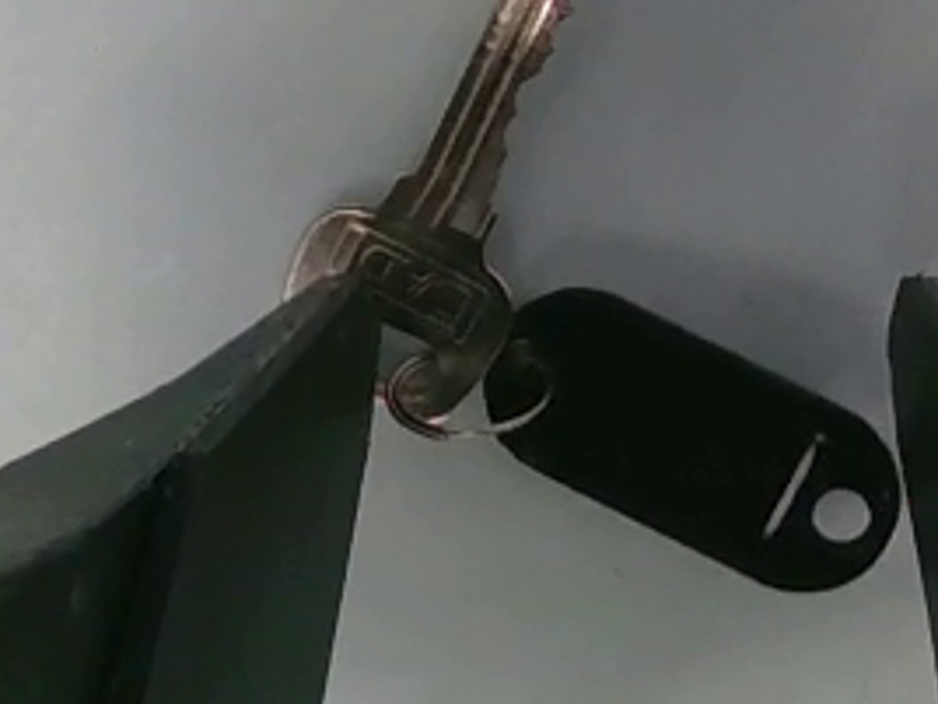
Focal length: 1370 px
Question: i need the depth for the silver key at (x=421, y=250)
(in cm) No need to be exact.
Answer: about 15 cm

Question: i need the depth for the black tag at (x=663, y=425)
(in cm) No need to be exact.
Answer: about 16 cm

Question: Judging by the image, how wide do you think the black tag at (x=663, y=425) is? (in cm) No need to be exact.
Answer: about 2 cm

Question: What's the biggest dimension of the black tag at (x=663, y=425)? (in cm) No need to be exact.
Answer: about 5 cm

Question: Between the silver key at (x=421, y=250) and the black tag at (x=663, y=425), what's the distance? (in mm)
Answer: about 34 mm

